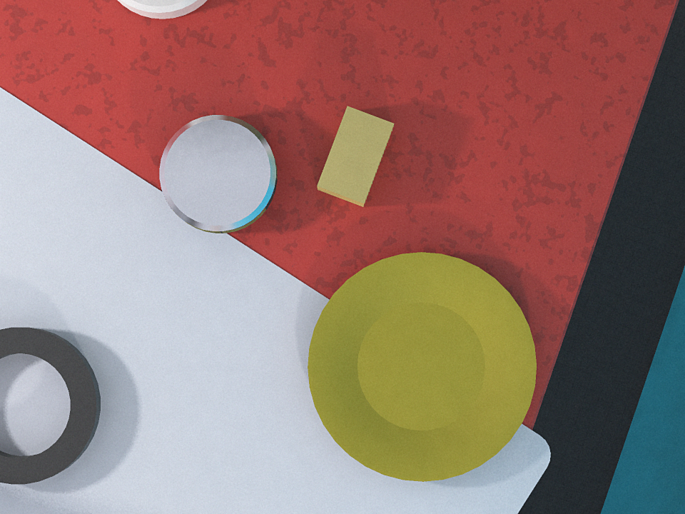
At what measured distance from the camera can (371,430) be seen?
1.41 m

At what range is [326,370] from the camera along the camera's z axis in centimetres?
140.7

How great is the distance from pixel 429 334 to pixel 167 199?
0.22 metres

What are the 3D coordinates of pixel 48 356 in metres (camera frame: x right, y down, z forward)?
(-0.214, 0.072, 1.397)

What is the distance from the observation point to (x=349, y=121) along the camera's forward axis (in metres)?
1.39

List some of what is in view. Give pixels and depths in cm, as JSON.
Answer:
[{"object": "block", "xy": [354, 156], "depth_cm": 139.3}]

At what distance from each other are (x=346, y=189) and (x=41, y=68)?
0.25 m

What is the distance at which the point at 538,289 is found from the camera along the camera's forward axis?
142.5 centimetres

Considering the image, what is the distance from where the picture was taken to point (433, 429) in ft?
4.64

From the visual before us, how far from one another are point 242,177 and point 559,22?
0.27m

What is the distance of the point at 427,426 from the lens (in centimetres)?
141.6

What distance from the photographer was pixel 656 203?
2.28 meters

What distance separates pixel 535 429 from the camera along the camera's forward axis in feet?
7.45

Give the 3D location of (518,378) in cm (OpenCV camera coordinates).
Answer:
(12.9, 8.9, 140.6)

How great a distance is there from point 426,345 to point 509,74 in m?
0.21
